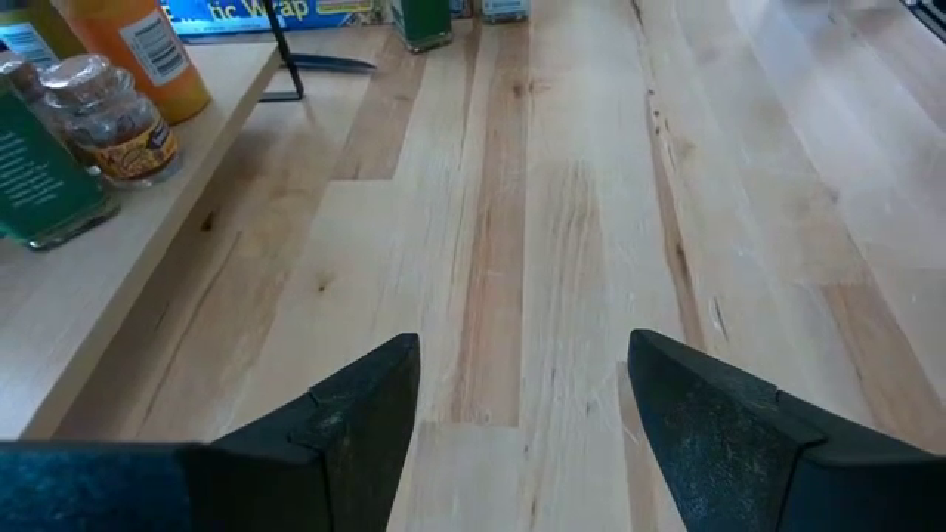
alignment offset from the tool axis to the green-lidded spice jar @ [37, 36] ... left 221mm and up 83mm
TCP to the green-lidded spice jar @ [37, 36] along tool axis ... 155mm
